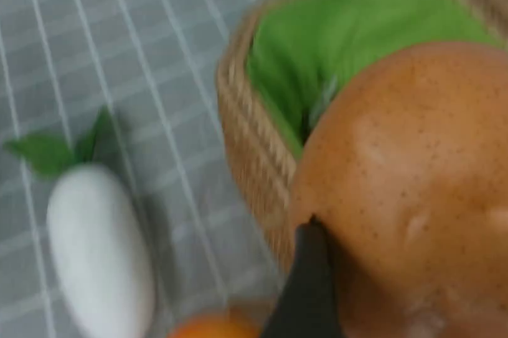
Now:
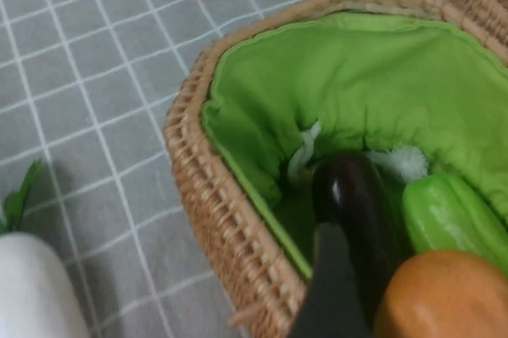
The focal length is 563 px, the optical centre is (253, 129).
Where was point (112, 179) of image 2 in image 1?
[164, 130]
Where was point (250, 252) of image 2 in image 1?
[280, 177]
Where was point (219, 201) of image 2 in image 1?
[257, 136]
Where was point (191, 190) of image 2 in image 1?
[235, 130]
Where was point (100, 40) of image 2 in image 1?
[153, 7]
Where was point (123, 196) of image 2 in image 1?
[173, 144]
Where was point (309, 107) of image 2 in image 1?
[328, 65]
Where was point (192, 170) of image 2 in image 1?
[236, 113]
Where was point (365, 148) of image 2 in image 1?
hidden
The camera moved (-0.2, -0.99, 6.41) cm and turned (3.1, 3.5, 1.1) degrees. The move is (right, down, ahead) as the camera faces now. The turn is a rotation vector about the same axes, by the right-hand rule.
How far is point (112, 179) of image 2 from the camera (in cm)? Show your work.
Same point in image 1: (164, 130)
Lens distortion: small
Without the rotation = (164, 130) rotated by (-3.1, -3.5, -1.1) degrees = (129, 163)
Shift in x = 129 - 112 = 17 px
Pixels from centre = 129 - 253 = -124 px
Depth = (focal length · move right - pixels from centre · move ahead) / shift = (563 · (-0.2) - (-124) · 6.41) / 17 = (-112.6 - (-794.84)) / 17 = 682.24 / 17 = 40.1 cm
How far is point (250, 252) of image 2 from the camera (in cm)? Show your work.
Same point in image 1: (280, 177)
Lens distortion: small
Without the rotation = (280, 177) rotated by (-3.1, -3.5, -1.1) degrees = (247, 208)
Shift in y = 208 - 252 = -44 px
Pixels from centre = 208 - 129 = 79 px
Depth = (focal length · move down - pixels from centre · move ahead) / shift = (563 · (-0.99) - 79 · 6.41) / (-44) = (-557.37 - 506.39) / (-44) = -1063.76 / (-44) = 24.2 cm
